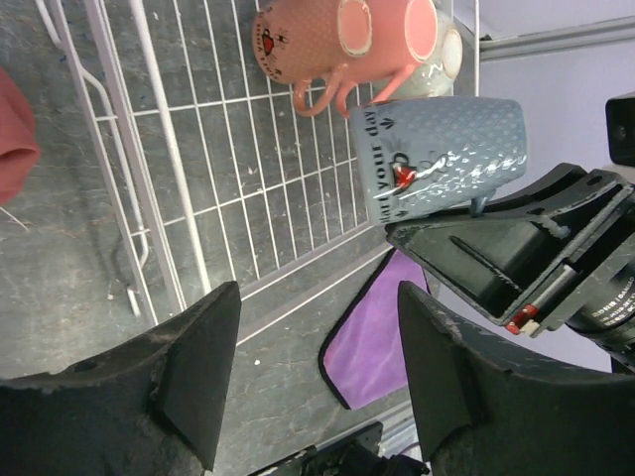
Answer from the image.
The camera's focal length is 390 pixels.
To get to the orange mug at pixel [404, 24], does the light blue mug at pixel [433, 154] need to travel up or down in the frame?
up
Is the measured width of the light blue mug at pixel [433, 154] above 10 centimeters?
no
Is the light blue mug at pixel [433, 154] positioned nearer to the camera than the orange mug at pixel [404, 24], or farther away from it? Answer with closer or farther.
closer
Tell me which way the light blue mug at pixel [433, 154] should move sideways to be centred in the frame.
left
